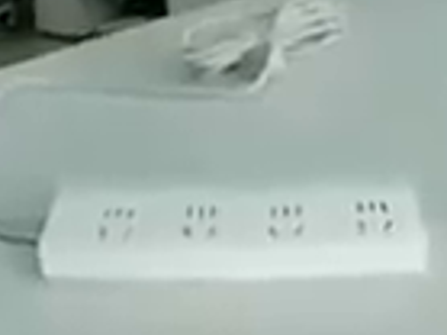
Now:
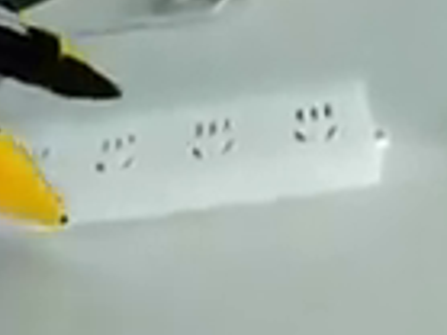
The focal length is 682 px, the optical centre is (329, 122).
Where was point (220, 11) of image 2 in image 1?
[255, 91]
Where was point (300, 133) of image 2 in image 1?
[362, 223]
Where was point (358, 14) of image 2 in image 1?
[381, 111]
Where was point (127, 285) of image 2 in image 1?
out of view
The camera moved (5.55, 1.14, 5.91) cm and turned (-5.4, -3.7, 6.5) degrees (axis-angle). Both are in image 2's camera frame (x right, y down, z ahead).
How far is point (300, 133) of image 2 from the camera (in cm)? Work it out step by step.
In image 1: (362, 223)
Lens distortion: small
Corrected for the turn = (362, 223) rotated by (5.4, 3.7, -6.5) degrees = (413, 152)
Disparity in x = 413 - 300 = 113 px
Pixels from centre = 413 - 329 = 84 px
Depth = (focal length * move right - pixels from centre * move ahead) / disparity = (682 * 5.55 - 84 * 5.91) / 113 = (3785.1 - 496.44) / 113 = 3288.66 / 113 = 29.1 cm
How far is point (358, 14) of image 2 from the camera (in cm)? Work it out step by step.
In image 1: (381, 111)
Lens distortion: small
Corrected for the turn = (381, 111) rotated by (5.4, 3.7, -6.5) degrees = (421, 38)
Disparity in x = 421 - 358 = 63 px
Pixels from centre = 421 - 329 = 92 px
Depth = (focal length * move right - pixels from centre * move ahead) / disparity = (682 * 5.55 - 92 * 5.91) / 63 = (3785.1 - 543.72) / 63 = 3241.38 / 63 = 51.5 cm
